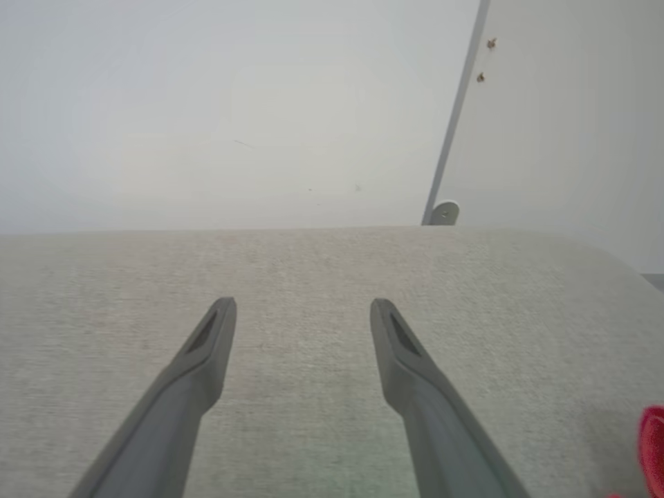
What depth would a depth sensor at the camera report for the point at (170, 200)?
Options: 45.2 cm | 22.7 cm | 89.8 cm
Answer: 45.2 cm
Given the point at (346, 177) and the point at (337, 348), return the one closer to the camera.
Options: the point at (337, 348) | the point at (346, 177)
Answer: the point at (337, 348)
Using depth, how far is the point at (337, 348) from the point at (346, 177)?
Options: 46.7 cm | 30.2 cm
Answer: 30.2 cm
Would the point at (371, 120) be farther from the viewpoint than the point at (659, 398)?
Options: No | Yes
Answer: Yes
